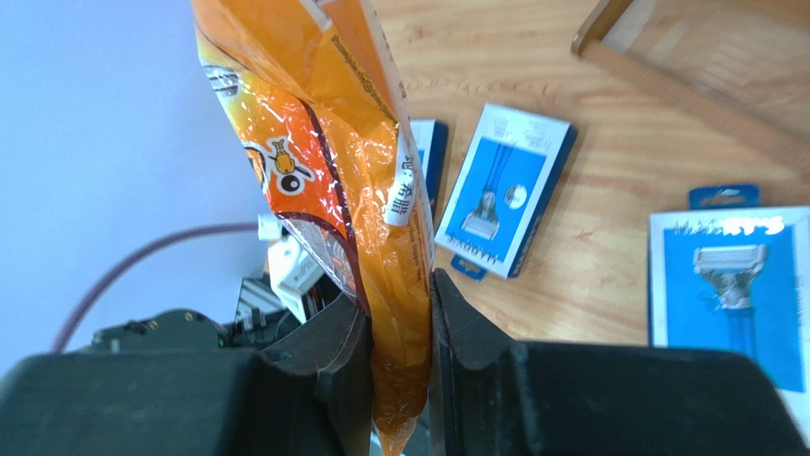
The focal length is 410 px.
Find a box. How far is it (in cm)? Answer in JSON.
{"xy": [521, 144], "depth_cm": 48.1}
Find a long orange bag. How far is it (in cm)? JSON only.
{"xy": [296, 61], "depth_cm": 8.3}
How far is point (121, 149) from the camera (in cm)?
67.0
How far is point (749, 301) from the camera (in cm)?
34.4
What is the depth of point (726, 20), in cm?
39.6
